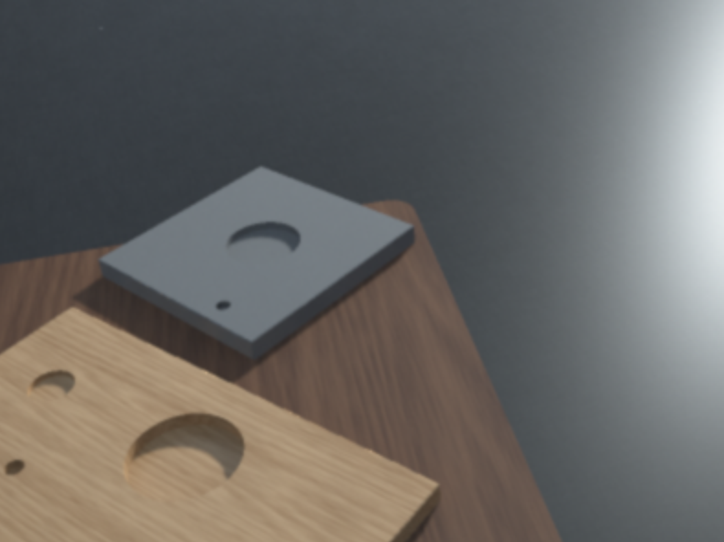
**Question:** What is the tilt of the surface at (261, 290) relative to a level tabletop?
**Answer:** about 0°

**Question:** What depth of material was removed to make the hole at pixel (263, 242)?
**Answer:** about 0.2 inches

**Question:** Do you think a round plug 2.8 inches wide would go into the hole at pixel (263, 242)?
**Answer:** no

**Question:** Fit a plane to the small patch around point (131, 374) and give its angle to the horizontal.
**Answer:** about 0°

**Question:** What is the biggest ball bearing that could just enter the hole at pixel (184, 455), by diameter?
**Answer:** about 1.8 inches

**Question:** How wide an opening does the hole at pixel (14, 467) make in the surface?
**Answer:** about 0.3 inches

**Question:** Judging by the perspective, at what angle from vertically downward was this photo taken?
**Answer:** about 55°

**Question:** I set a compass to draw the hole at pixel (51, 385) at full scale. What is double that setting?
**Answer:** about 0.8 inches

